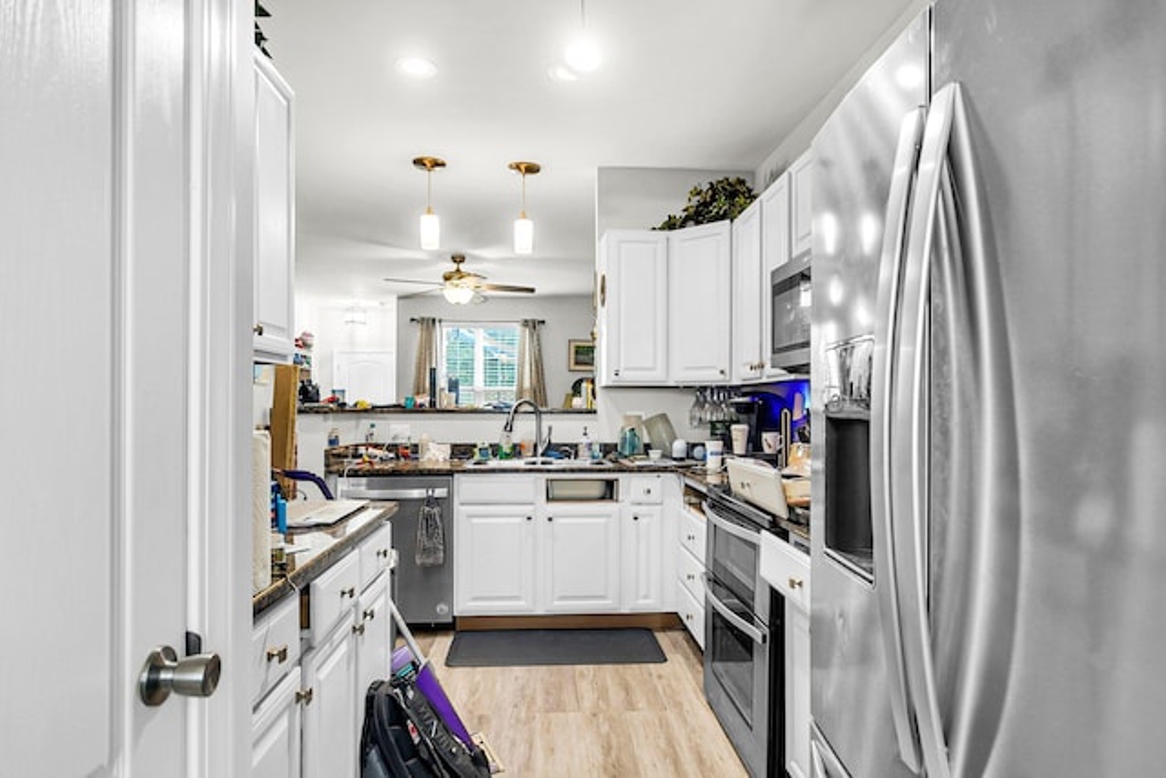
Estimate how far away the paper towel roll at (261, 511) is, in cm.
123.6
